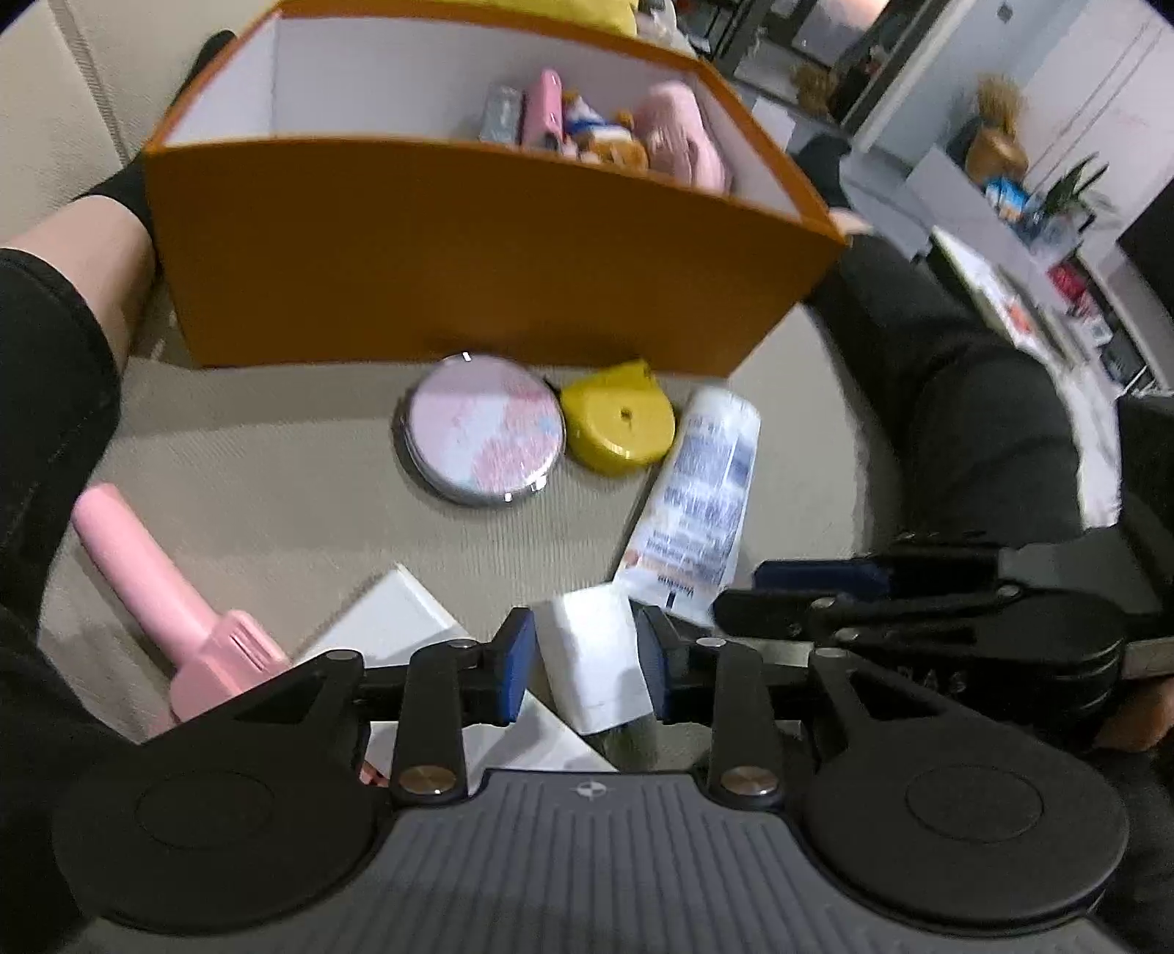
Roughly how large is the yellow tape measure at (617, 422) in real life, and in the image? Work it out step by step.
Real span: about 4.9 cm
Endpoints: (602, 369), (633, 473)
Span in pixels = sqrt((633 - 602)^2 + (473 - 369)^2) = 109 px
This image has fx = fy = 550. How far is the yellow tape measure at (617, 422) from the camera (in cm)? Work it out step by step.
Depth = focal length * real span / span in pixels = 550 * 4.9 / 109 = 24.7 cm
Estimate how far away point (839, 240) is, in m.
0.19
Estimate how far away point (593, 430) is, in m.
0.23
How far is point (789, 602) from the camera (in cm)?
16.5
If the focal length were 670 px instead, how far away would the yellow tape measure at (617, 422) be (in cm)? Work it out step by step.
Depth = focal length * real span / span in pixels = 670 * 4.9 / 109 = 30.1 cm
